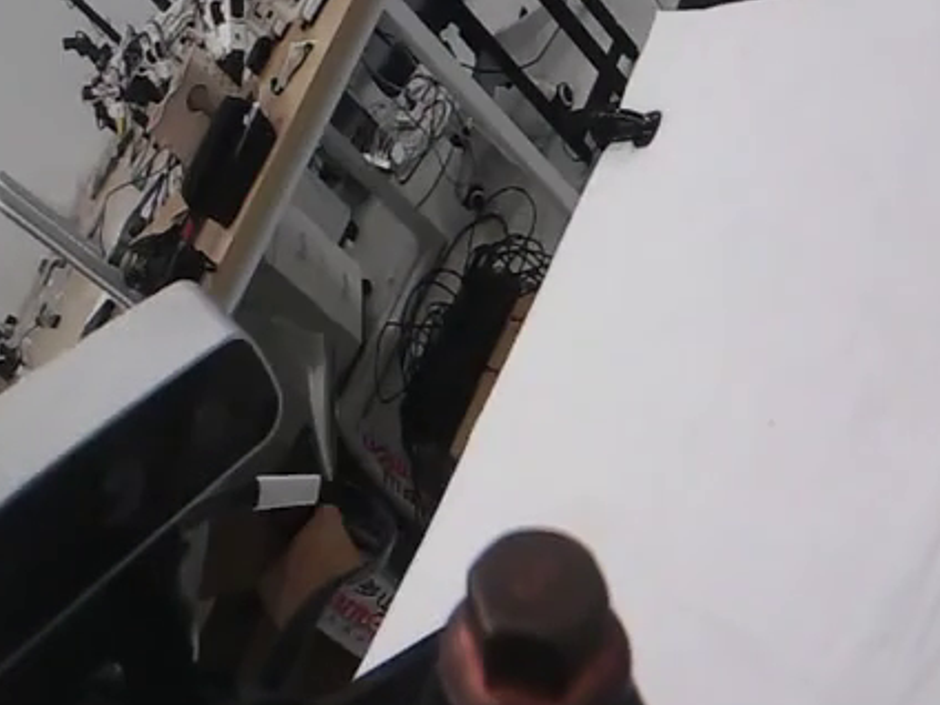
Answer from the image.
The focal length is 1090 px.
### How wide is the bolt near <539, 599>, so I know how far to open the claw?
approx. 1.2 cm

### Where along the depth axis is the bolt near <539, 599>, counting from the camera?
approx. 9.4 cm

